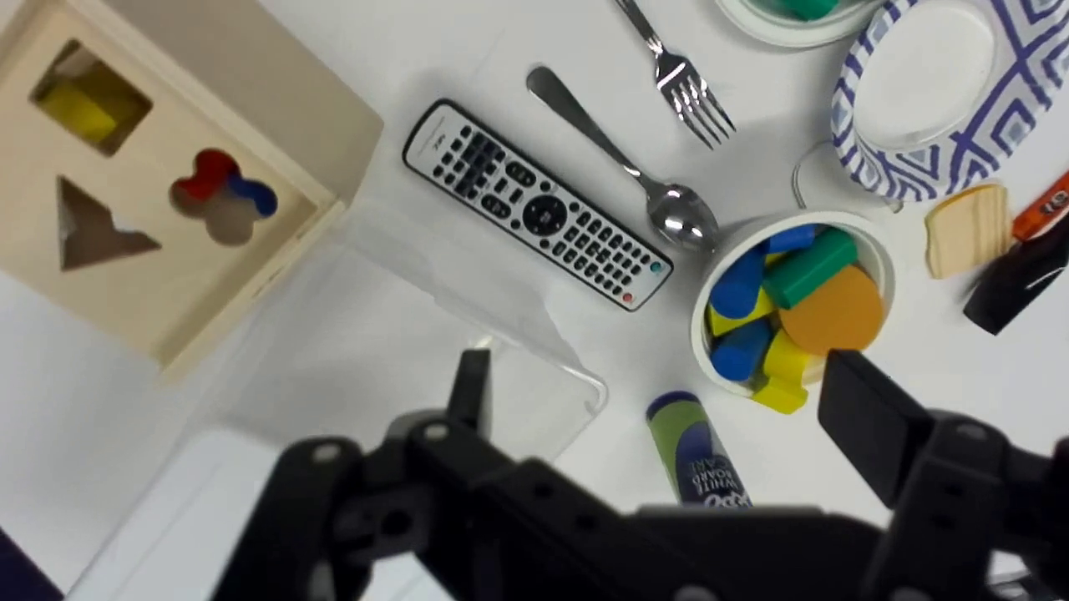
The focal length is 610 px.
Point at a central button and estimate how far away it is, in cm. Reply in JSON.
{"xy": [544, 211], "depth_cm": 41.8}
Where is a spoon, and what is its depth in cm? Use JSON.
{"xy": [677, 209], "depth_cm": 43.7}
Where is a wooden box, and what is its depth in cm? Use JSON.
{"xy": [146, 82], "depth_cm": 23.7}
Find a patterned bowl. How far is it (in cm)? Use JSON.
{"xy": [922, 165], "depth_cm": 44.1}
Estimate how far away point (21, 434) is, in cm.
48.4
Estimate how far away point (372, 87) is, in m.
0.384
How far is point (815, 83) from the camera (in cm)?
41.5
